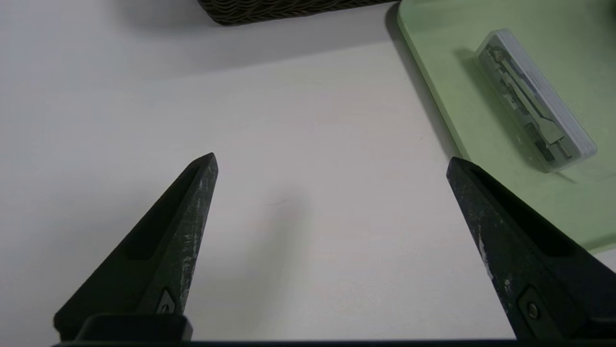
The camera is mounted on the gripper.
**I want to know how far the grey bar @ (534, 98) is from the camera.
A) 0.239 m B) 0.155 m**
A

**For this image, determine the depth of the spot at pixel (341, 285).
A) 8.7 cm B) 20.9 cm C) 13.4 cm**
B

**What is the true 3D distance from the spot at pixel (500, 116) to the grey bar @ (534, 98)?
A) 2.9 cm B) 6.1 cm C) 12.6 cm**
A

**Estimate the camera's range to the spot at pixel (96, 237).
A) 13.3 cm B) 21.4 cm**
B

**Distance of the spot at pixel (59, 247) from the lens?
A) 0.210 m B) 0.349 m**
A

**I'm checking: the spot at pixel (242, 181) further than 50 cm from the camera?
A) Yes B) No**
B

